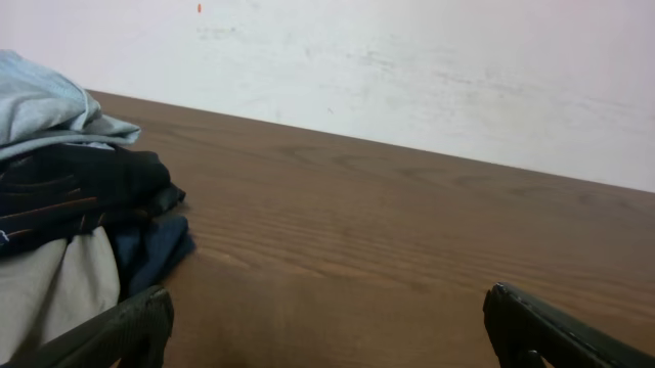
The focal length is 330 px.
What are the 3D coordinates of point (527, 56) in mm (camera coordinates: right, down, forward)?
(325, -210, 540)

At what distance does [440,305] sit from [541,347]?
0.873 feet

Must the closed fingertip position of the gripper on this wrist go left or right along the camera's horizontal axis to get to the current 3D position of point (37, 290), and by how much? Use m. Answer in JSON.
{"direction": "left", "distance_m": 0.157}

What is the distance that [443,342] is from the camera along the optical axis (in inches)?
11.22

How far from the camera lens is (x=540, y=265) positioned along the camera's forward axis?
40.2cm

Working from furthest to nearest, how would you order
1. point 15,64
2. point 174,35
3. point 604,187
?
point 604,187, point 174,35, point 15,64

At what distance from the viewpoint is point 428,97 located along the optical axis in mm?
576

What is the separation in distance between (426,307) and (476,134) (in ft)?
1.323

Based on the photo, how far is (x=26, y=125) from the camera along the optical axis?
238 mm

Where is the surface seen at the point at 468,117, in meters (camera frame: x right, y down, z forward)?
(0.248, -0.121, 0.593)

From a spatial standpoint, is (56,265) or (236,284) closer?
(56,265)

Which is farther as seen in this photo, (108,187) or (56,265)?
(108,187)

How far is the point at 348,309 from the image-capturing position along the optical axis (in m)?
0.296

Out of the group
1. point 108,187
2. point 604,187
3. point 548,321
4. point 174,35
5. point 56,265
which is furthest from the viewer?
point 604,187

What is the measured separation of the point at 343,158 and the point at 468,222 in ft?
0.686

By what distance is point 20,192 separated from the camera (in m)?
0.209

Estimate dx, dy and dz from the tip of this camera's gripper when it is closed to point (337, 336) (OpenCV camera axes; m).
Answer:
(0.007, 0.091, 0.176)

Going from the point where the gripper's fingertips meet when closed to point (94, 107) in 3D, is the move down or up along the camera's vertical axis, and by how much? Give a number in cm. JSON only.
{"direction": "up", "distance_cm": 10.0}

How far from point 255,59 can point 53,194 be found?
0.394 m

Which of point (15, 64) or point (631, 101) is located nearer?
point (15, 64)

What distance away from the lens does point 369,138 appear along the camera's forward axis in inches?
24.28

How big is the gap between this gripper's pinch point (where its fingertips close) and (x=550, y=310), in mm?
55

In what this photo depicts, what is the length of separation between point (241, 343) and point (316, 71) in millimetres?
437

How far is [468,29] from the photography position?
520mm

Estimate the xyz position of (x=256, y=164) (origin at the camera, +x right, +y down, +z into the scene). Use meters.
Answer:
(-0.105, -0.029, 0.476)

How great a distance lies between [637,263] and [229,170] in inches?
22.25

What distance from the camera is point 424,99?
57.8cm
